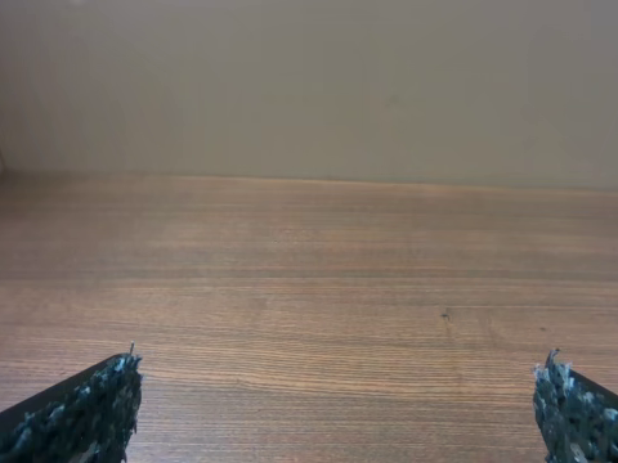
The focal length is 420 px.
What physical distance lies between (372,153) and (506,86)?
20.0 centimetres

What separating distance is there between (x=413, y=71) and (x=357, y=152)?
135 millimetres

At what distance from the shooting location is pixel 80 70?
60.2cm

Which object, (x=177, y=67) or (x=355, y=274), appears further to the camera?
(x=177, y=67)

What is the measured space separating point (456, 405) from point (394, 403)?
0.142 ft

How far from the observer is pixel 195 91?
59.6cm

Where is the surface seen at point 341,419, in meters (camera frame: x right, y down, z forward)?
(0.022, 0.127, 0.278)

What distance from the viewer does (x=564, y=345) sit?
32.5 cm

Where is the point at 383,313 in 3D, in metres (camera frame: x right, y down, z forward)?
(0.067, 0.073, 0.370)

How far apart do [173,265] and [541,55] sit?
51.3 centimetres

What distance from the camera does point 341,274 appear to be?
42.3cm

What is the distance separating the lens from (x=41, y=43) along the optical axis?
590 millimetres

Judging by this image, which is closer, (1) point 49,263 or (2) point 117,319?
(2) point 117,319

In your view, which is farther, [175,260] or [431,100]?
[431,100]

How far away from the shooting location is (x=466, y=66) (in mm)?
529

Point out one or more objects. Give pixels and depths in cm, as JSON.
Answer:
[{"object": "plain beige wall", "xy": [357, 89], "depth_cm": 56.3}]

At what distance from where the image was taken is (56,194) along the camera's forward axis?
602mm

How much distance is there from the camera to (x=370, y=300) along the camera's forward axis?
15.15 inches
